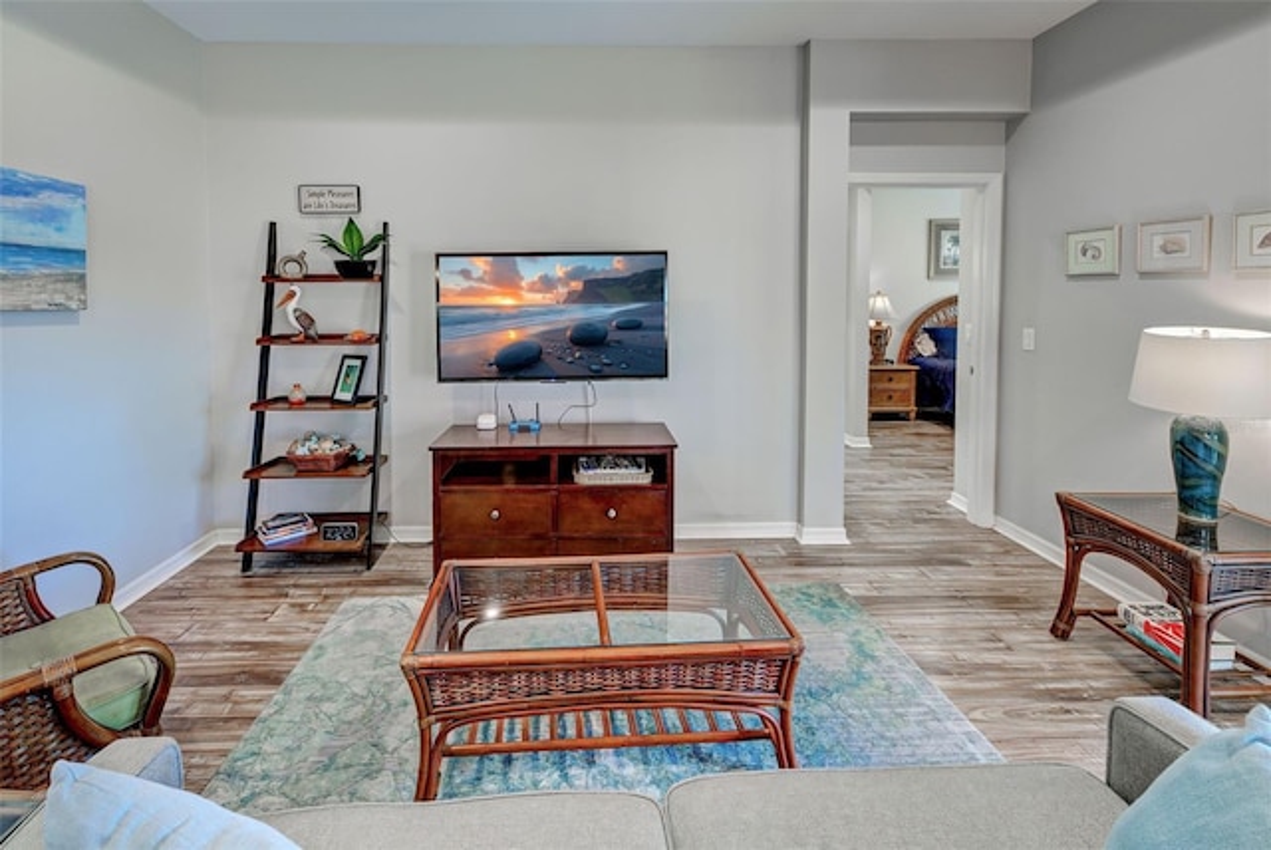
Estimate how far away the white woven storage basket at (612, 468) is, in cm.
376.6
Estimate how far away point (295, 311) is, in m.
4.02
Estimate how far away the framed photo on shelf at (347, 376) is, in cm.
420.7
